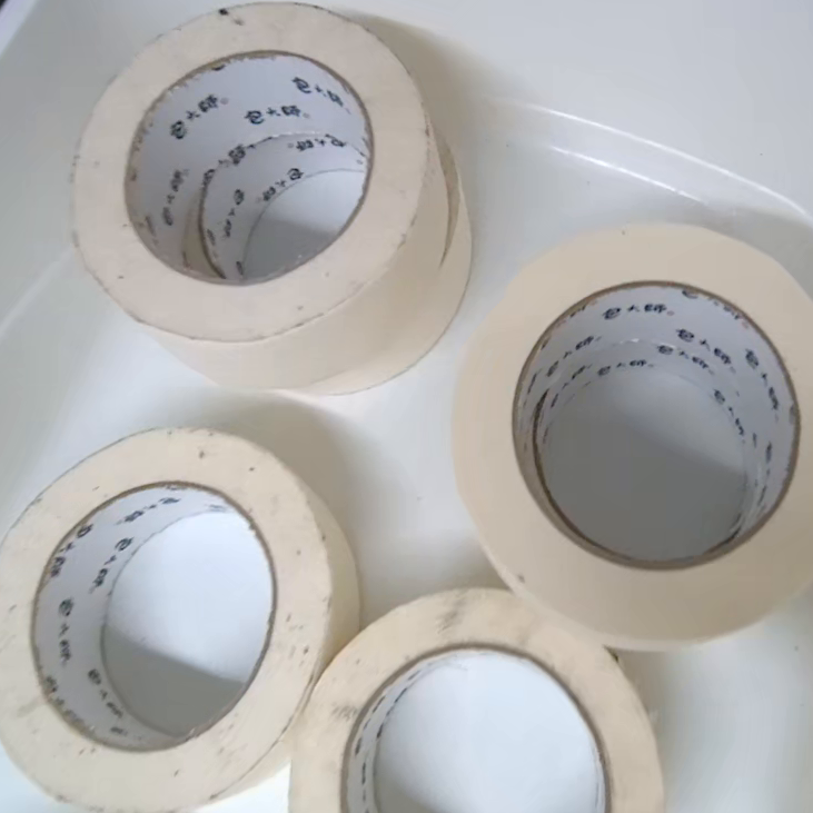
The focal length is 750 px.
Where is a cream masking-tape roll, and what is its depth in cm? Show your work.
Location: (127, 754)
Edges: (4, 540), (303, 700)
Size in pixels = sqrt((303 - 4)^2 + (700 - 540)^2) = 339 px
Real size ≈ 11.4 cm
Depth = focal length * real size / size in pixels = 750 * 11.4 / 339 = 25.2 cm
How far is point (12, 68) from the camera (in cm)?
23.8
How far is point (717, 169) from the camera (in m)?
0.296
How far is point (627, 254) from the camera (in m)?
0.223
